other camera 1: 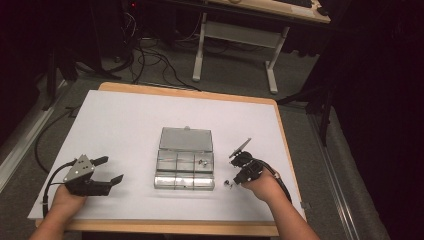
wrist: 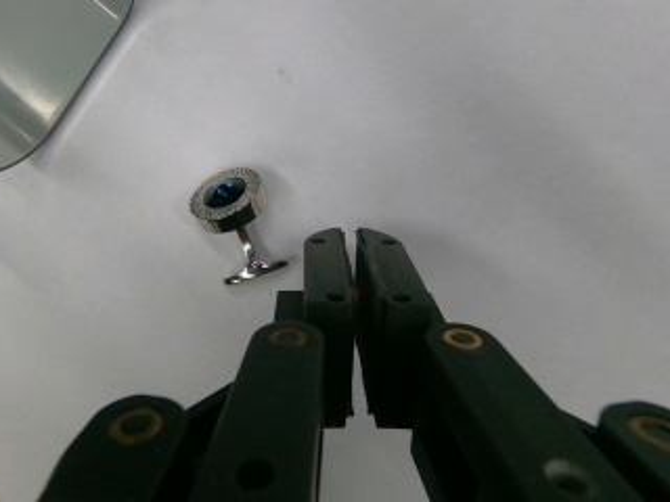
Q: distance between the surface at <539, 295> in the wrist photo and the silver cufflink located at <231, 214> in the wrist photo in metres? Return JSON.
{"estimate_m": 0.081}
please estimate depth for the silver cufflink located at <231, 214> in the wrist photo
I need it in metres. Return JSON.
{"estimate_m": 0.094}
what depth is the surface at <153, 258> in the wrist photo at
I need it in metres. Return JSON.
{"estimate_m": 0.117}
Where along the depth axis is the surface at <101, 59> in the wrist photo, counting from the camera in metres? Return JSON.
{"estimate_m": 0.108}
